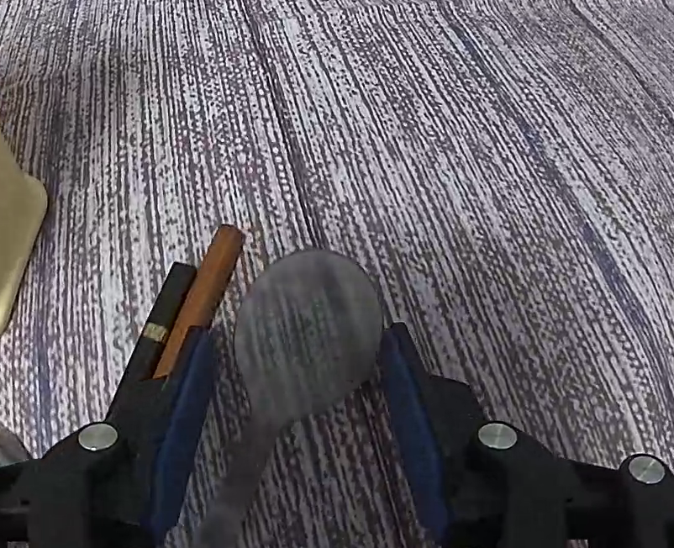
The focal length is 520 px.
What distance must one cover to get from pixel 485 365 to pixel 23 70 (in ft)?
0.688

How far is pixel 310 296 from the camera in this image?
5.19 inches

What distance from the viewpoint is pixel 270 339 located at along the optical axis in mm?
126

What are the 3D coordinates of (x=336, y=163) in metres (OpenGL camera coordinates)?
(0.000, 0.035, -0.161)

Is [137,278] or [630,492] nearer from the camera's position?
[630,492]

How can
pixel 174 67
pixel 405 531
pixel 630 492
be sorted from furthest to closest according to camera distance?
pixel 174 67, pixel 405 531, pixel 630 492

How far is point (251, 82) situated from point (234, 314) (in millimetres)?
89

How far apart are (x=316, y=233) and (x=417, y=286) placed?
3.3cm

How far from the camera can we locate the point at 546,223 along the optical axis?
15.4 cm

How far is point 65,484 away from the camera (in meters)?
0.065

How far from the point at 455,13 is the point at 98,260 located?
17.8 centimetres

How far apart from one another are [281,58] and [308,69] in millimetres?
12

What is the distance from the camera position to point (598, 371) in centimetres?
13.1

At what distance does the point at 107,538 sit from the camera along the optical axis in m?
0.064

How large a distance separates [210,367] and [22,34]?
194 millimetres

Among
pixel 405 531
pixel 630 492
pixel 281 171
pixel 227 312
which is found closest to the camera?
pixel 630 492

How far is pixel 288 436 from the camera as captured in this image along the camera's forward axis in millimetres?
121

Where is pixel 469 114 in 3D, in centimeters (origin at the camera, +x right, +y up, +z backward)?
(4.8, 5.6, -17.5)

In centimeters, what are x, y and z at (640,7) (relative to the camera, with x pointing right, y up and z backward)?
(17.7, 14.3, -22.7)

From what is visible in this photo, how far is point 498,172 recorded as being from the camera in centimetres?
16.2

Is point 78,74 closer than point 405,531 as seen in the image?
No

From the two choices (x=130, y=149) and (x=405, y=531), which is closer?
(x=405, y=531)

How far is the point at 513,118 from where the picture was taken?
0.576 feet
